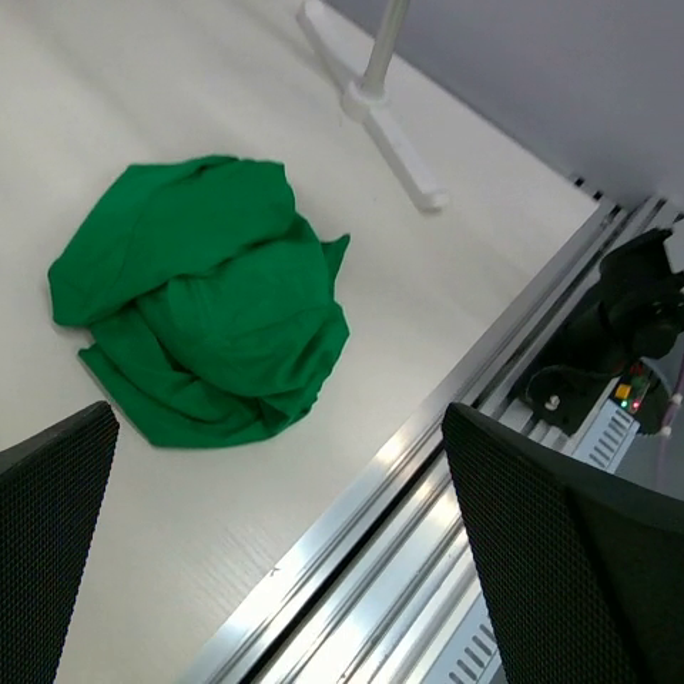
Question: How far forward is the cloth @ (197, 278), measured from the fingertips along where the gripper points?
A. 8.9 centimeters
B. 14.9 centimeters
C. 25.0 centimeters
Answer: C

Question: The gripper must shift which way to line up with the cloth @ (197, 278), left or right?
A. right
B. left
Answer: B

